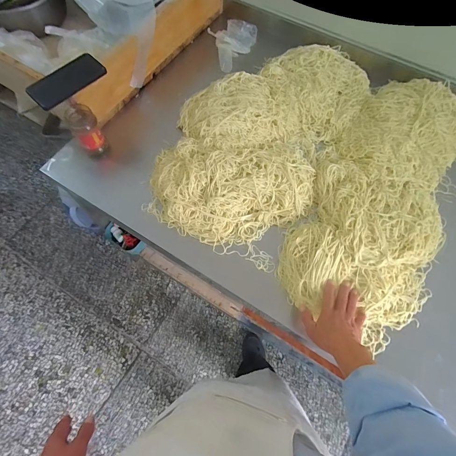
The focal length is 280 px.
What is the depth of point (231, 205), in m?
0.649
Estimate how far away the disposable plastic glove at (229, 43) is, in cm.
87.9
